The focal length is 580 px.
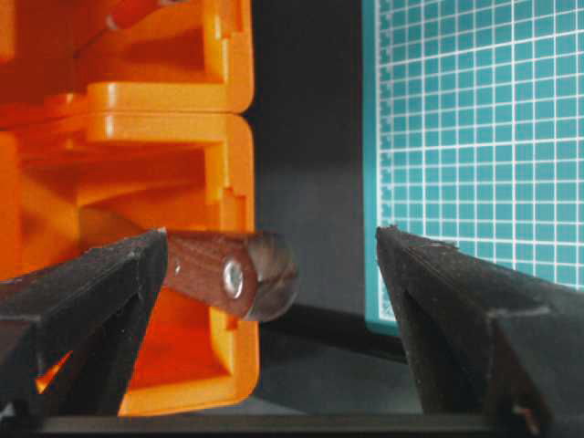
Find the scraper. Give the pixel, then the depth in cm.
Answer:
(229, 270), 16.8 cm

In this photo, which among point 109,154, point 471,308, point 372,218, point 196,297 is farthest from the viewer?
point 372,218

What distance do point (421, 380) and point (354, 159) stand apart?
24.8 centimetres

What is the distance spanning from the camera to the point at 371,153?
0.355 m

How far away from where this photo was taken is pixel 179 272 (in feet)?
0.661

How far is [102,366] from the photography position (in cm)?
12.2

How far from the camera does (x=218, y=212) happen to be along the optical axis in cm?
21.6

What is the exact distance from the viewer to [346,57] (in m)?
0.366

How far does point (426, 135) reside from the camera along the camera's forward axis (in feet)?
1.081

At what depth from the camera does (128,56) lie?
304 millimetres

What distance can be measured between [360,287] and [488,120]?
0.127 meters

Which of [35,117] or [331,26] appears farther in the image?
[331,26]

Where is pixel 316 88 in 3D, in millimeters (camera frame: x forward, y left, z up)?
(382, -23, 83)

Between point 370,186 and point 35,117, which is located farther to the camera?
point 370,186

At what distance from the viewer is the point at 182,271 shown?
0.653 ft

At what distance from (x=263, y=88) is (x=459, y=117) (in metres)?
0.151

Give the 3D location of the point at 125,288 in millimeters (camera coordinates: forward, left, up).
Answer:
(120, 32, -15)

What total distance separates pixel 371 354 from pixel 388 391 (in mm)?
23
